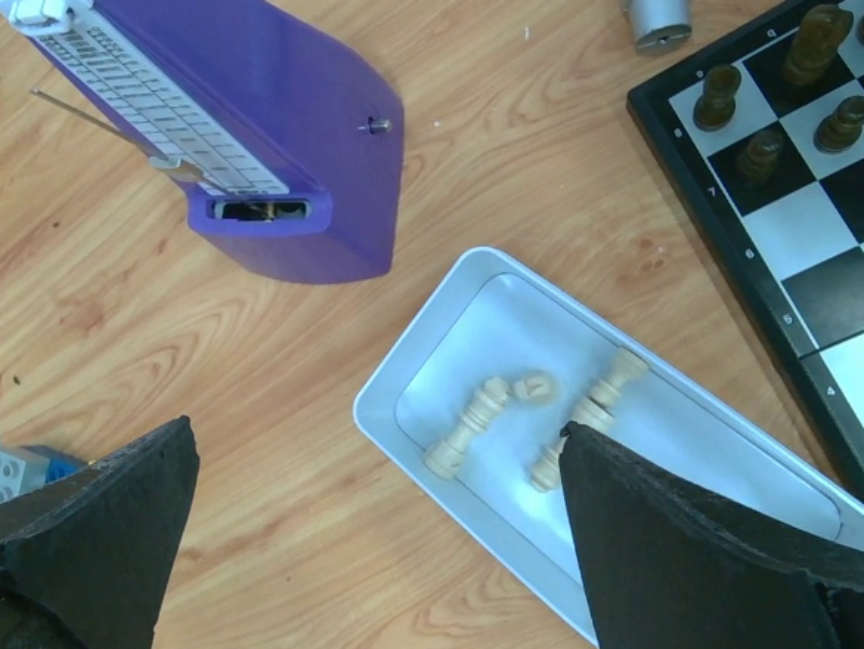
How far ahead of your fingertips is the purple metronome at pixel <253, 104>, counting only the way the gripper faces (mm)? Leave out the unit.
146

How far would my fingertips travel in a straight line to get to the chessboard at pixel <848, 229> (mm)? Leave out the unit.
233

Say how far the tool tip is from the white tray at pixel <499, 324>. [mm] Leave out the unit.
185

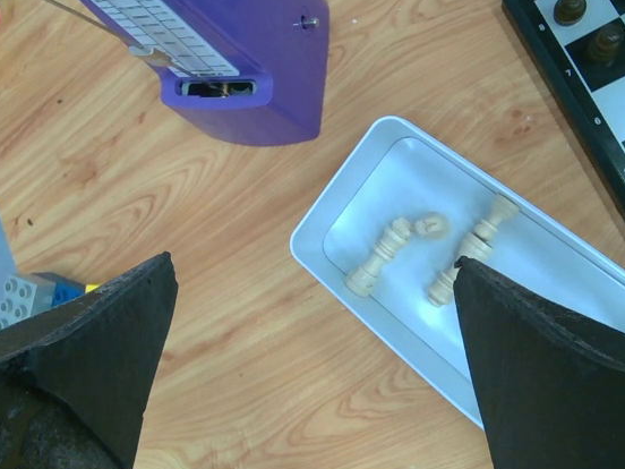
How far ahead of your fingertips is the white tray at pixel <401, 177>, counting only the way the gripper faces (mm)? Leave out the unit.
135

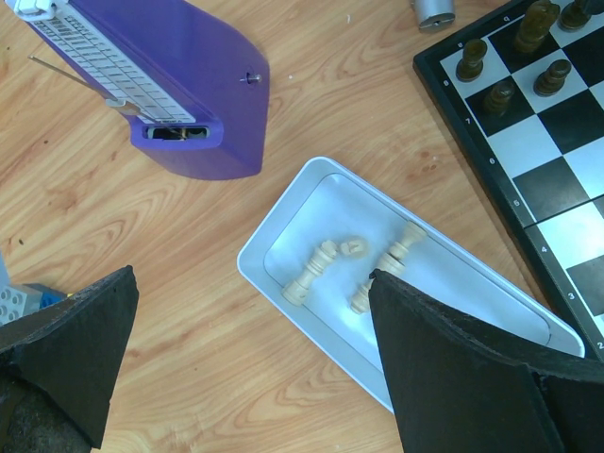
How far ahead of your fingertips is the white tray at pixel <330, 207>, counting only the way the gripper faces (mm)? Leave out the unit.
135

